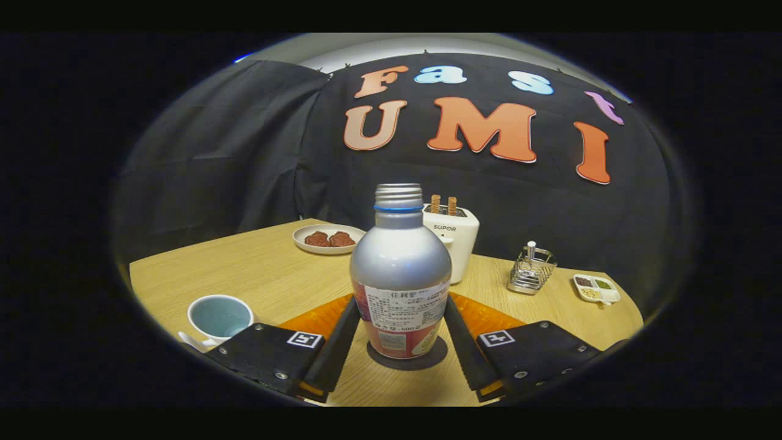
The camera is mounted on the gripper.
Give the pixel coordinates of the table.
256,269
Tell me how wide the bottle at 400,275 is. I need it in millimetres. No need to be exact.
61 mm.
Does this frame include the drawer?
No.
